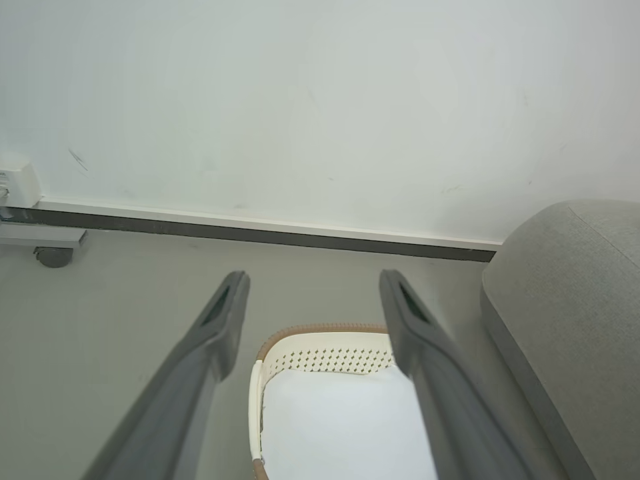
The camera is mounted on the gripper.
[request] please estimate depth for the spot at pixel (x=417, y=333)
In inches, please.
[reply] Approximately 3.2in.
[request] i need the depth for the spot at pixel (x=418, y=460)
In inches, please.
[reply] 17.2in.
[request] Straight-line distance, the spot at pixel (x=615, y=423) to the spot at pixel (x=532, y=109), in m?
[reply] Close to 0.594m.
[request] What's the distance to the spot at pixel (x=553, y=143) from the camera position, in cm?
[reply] 75.3cm or so.
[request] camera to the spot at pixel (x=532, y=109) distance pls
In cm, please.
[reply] Maybe 70.0cm.
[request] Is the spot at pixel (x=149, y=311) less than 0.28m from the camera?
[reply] No
